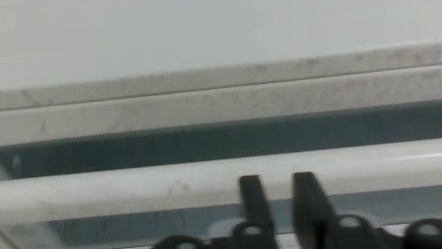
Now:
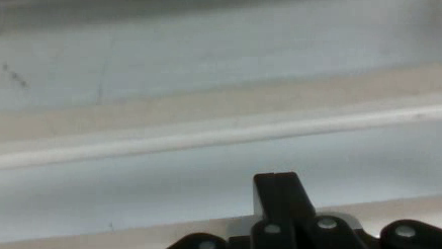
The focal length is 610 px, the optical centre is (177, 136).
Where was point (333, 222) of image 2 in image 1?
on the gripper
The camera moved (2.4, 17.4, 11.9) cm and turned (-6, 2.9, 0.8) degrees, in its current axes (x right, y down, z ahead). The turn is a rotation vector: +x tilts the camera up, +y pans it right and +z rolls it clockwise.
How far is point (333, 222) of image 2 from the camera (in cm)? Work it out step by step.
Same point in image 1: it moves with the camera, so can't triangulate
Estimated depth ≈ 15.0 cm
